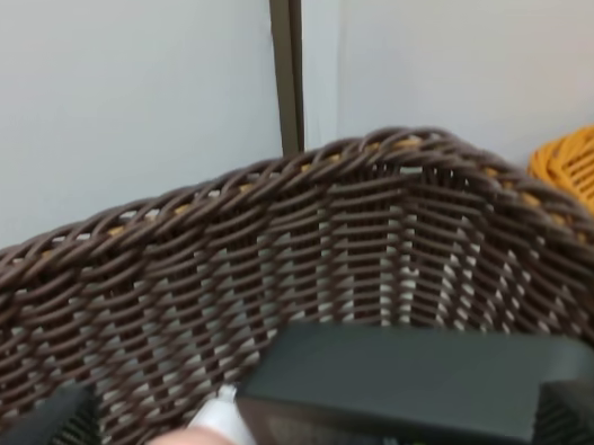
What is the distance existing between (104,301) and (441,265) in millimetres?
129

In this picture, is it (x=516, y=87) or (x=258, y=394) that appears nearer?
(x=258, y=394)

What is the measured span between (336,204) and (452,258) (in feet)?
0.17

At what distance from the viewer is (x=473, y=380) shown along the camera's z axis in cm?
16.7

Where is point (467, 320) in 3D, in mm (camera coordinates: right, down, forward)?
(68, 39, 275)

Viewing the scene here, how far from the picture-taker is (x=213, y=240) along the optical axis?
0.25m

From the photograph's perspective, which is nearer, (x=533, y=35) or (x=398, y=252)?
(x=398, y=252)

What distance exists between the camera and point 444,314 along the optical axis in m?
0.28

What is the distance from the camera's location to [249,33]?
303 millimetres

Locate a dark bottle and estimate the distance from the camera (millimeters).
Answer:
[414, 407], 166 millimeters

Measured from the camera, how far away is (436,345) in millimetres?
177

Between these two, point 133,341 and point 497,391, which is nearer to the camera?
point 497,391

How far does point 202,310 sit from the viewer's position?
262mm

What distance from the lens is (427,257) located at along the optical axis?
0.27m

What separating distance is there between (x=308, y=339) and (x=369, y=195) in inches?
3.41

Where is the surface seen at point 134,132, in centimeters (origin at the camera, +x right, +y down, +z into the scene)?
(-7.3, -4.0, 30.8)

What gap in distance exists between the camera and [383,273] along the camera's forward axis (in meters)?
0.28

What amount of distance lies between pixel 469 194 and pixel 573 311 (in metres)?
0.05
